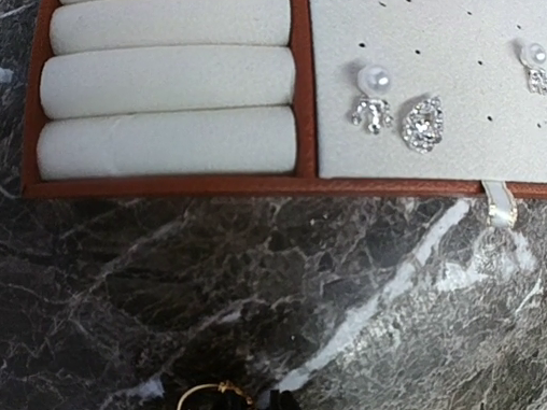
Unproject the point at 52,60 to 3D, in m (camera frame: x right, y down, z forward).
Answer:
(-0.049, -0.033, 0.068)

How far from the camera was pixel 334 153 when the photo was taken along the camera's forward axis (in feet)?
0.235

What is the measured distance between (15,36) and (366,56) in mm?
103

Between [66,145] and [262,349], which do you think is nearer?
[66,145]

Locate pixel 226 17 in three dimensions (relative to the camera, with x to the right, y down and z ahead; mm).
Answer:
(-10, -41, 73)

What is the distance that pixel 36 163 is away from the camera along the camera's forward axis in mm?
68

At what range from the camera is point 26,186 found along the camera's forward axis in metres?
0.066

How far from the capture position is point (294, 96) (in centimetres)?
7.5

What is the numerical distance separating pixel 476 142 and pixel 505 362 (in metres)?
0.083

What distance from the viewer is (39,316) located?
0.287ft

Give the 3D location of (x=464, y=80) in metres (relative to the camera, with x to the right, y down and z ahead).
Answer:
(0.046, -0.029, 0.077)

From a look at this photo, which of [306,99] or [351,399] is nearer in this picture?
[306,99]

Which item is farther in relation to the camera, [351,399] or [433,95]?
[351,399]

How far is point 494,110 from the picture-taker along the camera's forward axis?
78 mm

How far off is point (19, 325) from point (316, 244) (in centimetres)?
9.0

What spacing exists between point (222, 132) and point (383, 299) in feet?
0.210

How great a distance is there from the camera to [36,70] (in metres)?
0.066

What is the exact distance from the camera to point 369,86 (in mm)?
69

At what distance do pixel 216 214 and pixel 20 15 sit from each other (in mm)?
91

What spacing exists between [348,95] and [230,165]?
0.028 m

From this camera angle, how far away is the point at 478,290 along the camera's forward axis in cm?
10.3
